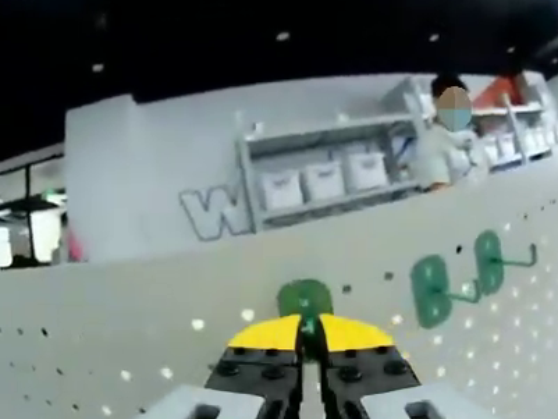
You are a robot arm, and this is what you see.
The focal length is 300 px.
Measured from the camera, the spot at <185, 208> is 2.5 meters away.
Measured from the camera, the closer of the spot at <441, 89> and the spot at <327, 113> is the spot at <441, 89>.
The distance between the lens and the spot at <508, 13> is 2.0 meters.
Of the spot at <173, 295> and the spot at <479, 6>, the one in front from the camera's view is the spot at <173, 295>.
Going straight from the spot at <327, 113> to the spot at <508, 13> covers 2.5 meters.
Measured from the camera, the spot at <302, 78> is 2.8 meters away.
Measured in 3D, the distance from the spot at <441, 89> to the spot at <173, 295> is 1.5 meters.
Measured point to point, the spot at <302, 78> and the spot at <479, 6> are 2.1 meters apart.
